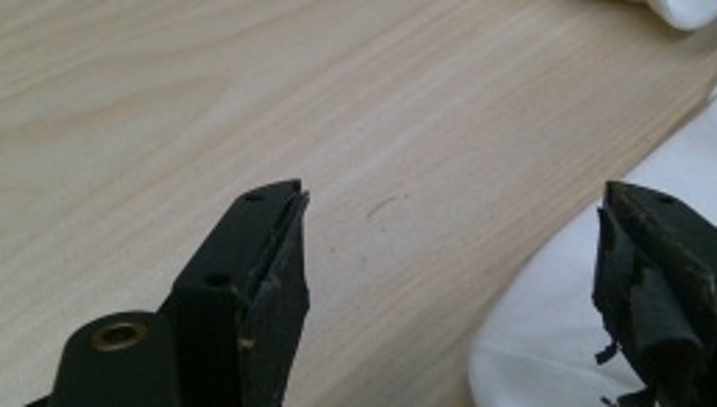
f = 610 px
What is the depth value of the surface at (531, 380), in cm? around 12 centimetres
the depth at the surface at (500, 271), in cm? around 14 centimetres
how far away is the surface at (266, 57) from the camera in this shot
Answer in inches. around 7 inches
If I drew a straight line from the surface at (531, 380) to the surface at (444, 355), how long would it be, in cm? around 2 centimetres
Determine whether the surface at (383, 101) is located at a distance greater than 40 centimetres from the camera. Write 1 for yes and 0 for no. 0
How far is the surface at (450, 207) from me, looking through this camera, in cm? around 15 centimetres
